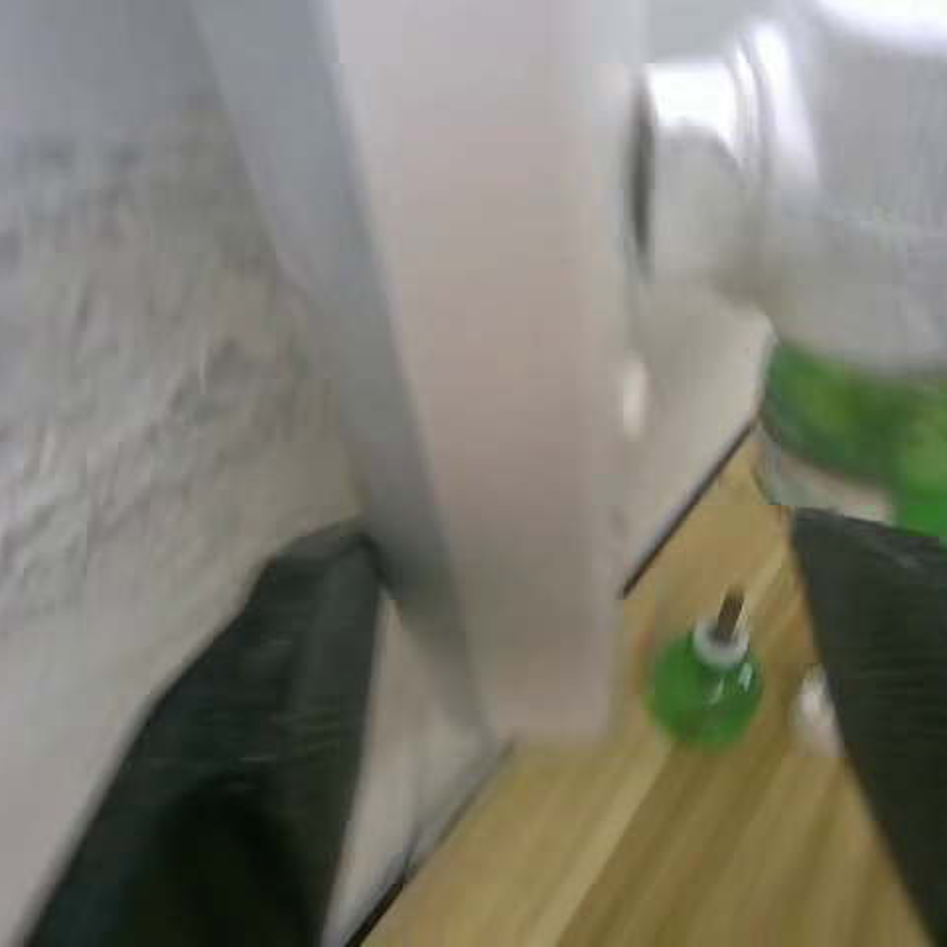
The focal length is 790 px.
**How wide must the gripper open to fit around the green bottle at [707, 679], in metres?**
0.05m

